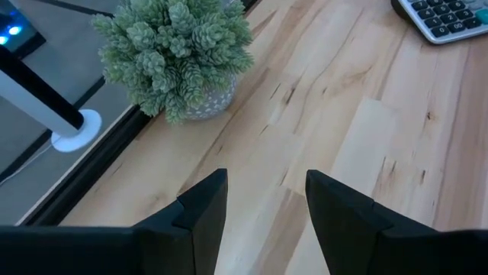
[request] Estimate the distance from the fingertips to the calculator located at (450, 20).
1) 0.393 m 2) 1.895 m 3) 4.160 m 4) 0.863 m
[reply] 1)
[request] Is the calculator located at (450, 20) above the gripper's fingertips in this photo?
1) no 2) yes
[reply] 2)
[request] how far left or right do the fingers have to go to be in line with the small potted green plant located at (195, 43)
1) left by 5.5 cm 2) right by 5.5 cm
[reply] 1)
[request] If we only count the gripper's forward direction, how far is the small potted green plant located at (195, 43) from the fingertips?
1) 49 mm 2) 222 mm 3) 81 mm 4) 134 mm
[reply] 4)
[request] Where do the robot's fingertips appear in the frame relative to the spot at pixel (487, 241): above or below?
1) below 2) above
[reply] 2)
